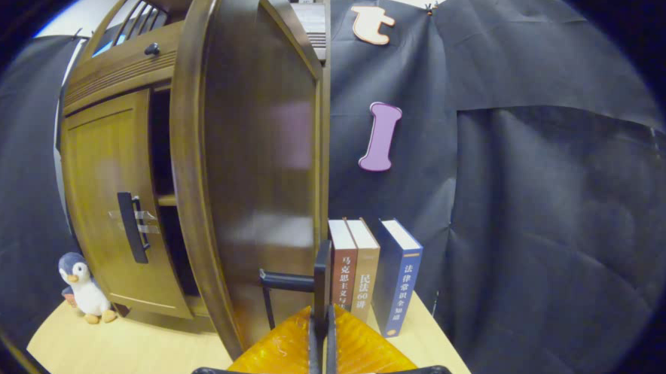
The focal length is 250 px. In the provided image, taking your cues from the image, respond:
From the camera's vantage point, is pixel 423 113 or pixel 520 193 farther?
pixel 423 113

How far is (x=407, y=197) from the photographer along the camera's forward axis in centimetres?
102.0

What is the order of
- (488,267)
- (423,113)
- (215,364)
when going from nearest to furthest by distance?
1. (215,364)
2. (488,267)
3. (423,113)

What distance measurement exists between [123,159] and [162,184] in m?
0.094

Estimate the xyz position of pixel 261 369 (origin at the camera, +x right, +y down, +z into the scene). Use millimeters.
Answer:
(-26, 77, 62)

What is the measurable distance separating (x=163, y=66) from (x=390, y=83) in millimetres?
848

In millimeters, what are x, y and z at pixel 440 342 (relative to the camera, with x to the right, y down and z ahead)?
(263, 400, 407)

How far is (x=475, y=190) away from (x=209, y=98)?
100.5 centimetres

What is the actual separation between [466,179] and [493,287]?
0.519 meters

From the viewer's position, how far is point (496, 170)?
738 millimetres

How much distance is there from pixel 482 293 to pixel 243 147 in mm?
1062

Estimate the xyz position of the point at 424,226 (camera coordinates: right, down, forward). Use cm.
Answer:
(43.0, 19.7, 104.9)

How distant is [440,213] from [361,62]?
2.713ft

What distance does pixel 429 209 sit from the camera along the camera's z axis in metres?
1.040

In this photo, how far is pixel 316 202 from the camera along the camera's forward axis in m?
0.351

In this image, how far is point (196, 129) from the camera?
3.17 inches

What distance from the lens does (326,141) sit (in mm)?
348

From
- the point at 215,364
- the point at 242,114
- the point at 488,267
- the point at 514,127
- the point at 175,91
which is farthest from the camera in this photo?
the point at 488,267

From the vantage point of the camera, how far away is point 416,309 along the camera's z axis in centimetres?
54.9

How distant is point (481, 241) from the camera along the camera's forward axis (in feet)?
2.687

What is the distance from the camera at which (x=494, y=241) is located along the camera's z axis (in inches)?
29.26

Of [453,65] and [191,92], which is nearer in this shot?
[191,92]

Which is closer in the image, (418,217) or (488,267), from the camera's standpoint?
(488,267)
